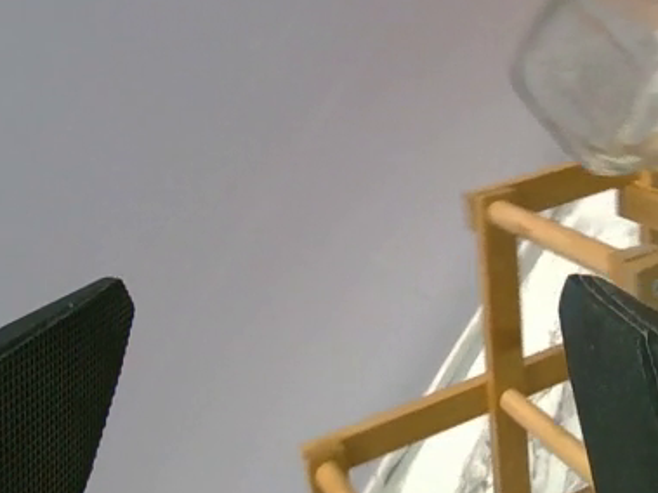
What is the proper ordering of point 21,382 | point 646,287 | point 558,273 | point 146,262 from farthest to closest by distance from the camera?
1. point 558,273
2. point 146,262
3. point 646,287
4. point 21,382

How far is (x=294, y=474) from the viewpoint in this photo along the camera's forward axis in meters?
0.696

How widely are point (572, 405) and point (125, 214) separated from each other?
0.369 m

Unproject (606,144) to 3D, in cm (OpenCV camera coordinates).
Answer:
(8.0, -2.9, 20.9)

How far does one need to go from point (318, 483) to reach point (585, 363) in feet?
0.842

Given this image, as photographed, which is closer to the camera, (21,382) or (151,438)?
(21,382)

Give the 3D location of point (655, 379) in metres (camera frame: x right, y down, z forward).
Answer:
(0.045, 0.018, 0.101)

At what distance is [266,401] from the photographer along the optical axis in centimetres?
66.8

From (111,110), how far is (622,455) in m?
0.507

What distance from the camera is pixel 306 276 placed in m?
0.652

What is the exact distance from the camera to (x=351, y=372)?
2.268ft

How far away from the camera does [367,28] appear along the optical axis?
61.4 centimetres

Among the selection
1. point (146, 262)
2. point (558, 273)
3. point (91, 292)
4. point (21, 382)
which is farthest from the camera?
point (558, 273)

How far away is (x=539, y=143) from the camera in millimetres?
701

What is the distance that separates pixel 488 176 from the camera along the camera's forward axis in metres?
0.690

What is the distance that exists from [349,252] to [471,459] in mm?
201

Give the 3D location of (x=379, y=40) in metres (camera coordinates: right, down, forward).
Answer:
(0.043, -0.173, 0.620)

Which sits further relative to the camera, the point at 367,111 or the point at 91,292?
the point at 367,111

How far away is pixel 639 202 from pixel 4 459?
0.361 m

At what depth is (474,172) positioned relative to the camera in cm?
68.4

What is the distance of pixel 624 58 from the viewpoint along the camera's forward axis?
194 millimetres

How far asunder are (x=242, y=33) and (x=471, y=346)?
0.351 m

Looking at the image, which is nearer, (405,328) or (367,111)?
(367,111)
